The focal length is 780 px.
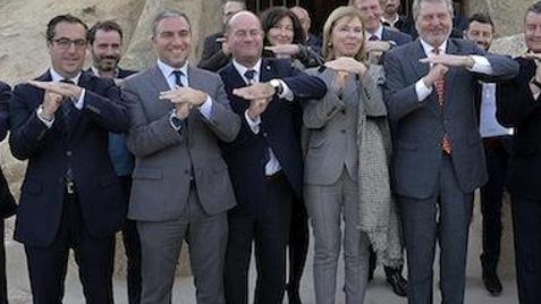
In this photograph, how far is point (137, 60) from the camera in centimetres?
700

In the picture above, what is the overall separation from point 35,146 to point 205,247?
3.06 feet

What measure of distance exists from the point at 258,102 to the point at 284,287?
3.54 feet

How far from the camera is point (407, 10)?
858 cm

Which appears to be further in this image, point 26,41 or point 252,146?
point 26,41

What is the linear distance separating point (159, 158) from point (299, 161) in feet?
2.52

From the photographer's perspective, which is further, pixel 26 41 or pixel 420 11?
pixel 26 41

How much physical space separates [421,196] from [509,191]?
56 cm

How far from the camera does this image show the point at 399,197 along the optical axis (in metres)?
4.09

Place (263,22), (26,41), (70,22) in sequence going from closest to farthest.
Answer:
1. (70,22)
2. (263,22)
3. (26,41)

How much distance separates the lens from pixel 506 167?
4.77m

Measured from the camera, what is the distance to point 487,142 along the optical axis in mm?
4780

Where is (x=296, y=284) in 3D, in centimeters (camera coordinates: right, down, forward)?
(16, 78, 467)

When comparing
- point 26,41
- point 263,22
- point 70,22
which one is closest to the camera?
point 70,22

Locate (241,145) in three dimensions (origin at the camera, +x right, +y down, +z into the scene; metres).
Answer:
(-0.15, -0.03, 3.94)

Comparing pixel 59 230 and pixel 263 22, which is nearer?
pixel 59 230

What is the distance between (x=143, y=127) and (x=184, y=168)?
0.27 metres

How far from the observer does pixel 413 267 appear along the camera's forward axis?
411 cm

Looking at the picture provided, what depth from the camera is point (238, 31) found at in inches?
153

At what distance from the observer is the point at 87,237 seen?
3.73 meters

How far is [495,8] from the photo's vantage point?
293 inches

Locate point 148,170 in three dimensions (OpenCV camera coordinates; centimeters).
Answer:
(-58, 9, 371)

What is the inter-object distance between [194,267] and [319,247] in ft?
2.15
